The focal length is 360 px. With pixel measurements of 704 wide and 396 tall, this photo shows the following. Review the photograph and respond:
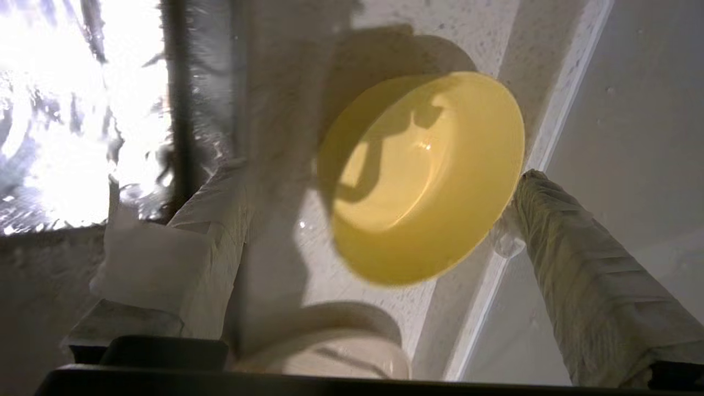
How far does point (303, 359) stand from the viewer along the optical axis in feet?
0.777

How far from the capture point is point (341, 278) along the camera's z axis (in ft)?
0.829

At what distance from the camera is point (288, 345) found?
23.8 centimetres

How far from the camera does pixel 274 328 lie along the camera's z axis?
23.7cm

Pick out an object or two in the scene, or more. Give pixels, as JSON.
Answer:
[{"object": "yellow bowl", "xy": [434, 175]}]
